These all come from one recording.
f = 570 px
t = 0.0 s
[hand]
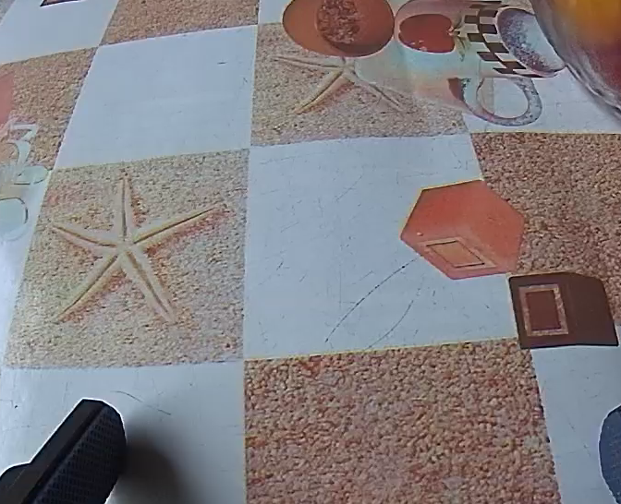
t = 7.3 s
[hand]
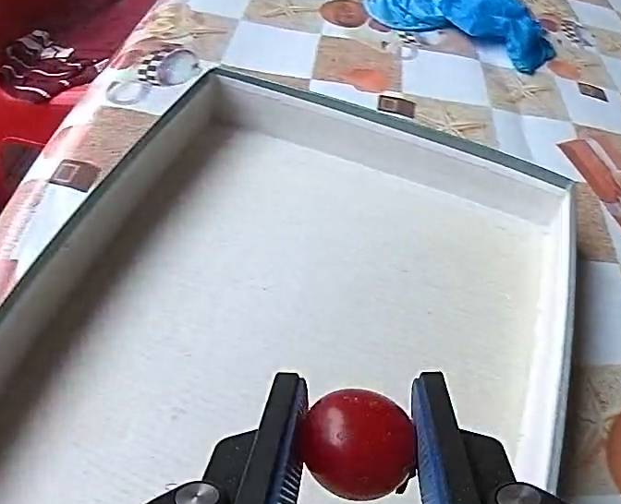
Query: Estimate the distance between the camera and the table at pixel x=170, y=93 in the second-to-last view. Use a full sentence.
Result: From the look of it, the table at pixel x=170, y=93 in the second-to-last view is 18.1 centimeters from the camera.
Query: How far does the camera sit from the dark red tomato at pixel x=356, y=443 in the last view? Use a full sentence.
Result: The dark red tomato at pixel x=356, y=443 in the last view appears at a camera distance of 10.3 centimeters.
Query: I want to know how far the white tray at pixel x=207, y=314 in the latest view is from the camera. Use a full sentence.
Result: Relative to the camera, the white tray at pixel x=207, y=314 in the latest view sits at a depth of 24.3 centimeters.
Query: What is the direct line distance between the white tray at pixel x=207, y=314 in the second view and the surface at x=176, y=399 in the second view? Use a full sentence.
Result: Between the white tray at pixel x=207, y=314 in the second view and the surface at x=176, y=399 in the second view, the distance is 4.3 centimeters.
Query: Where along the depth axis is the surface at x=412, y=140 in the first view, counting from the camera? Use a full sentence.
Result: In camera coordinates, the surface at x=412, y=140 in the first view has a depth of 16.0 centimeters.
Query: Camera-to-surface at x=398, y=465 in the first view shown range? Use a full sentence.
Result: The surface at x=398, y=465 in the first view shown appears at a camera distance of 10.9 centimeters.
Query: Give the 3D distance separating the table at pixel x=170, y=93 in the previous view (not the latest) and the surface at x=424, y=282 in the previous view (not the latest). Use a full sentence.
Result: distance from the table at pixel x=170, y=93 in the previous view (not the latest) to the surface at x=424, y=282 in the previous view (not the latest) is roughly 10.6 centimeters
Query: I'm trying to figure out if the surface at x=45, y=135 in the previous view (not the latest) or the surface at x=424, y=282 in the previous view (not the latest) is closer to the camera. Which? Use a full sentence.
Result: Between the surface at x=45, y=135 in the previous view (not the latest) and the surface at x=424, y=282 in the previous view (not the latest), the one more in the foreground is the surface at x=424, y=282 in the previous view (not the latest).
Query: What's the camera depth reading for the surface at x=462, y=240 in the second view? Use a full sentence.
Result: The z-distance from the camera to the surface at x=462, y=240 in the second view is 28.5 centimeters.
